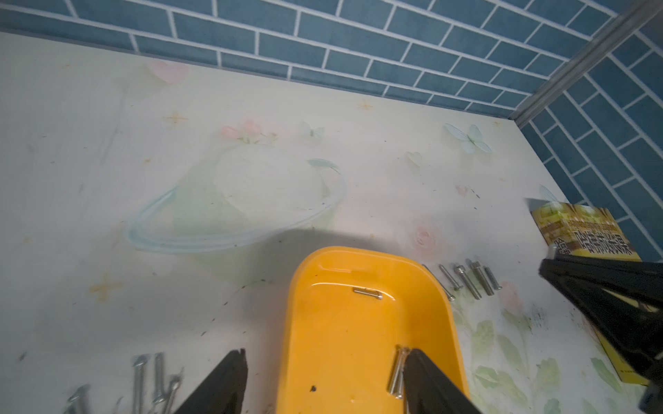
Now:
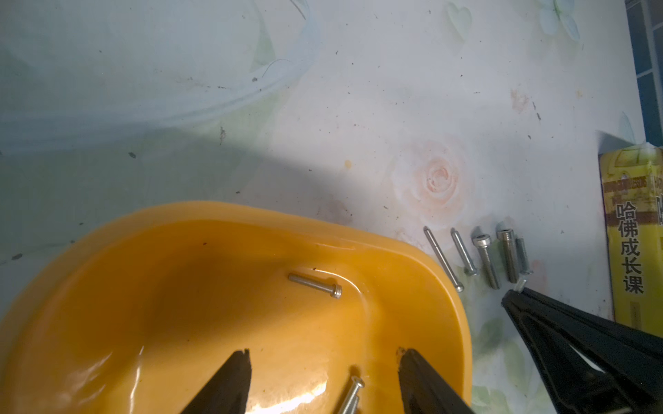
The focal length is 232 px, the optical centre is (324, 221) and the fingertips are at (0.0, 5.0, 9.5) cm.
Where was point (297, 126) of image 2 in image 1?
[344, 221]
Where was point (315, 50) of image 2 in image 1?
[347, 186]
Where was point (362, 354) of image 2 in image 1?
[401, 337]
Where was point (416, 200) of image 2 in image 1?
[413, 250]
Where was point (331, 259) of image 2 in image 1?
[373, 278]
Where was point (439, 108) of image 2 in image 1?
[414, 202]
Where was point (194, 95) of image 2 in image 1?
[300, 214]
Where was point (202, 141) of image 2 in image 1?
[306, 232]
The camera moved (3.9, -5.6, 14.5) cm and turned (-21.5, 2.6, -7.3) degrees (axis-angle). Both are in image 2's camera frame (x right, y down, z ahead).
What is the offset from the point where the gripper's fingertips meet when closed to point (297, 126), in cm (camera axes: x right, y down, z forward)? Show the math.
In image 1: (344, 221)
Lens distortion: small
Without the rotation = (344, 221) rotated by (21.5, -2.6, 7.3) degrees = (340, 132)
Parallax in x = 340 - 297 = 43 px
Pixels from centre = 340 - 324 = 16 px
Depth = (focal length * move right - pixels from centre * move ahead) / parallax = (232 * 3.9 - 16 * 14.5) / 43 = (904.8 - 232) / 43 = 672.8 / 43 = 15.6 cm
Right of the camera ~ -1.8 cm
Down from the camera ~ -6.0 cm
Offset = (right, down, depth) - fingertips = (-1.8, -6.0, 15.6) - (0.0, 5.0, 9.5) = (-1.8, -11.0, 6.1) cm
Would the fingertips close on that exact spot? no
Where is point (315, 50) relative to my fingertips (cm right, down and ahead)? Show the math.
In image 1: (347, 186)
Lens distortion: small, but non-square pixels can throw off triangulation
Depth ~ 16.5 cm
Right of the camera ~ -0.6 cm
Down from the camera ~ -11.4 cm
Offset = (right, down, depth) - fingertips = (-0.6, -11.4, 16.5) - (0.0, 5.0, 9.5) = (-0.6, -16.4, 7.0) cm
Would the fingertips close on that exact spot? no
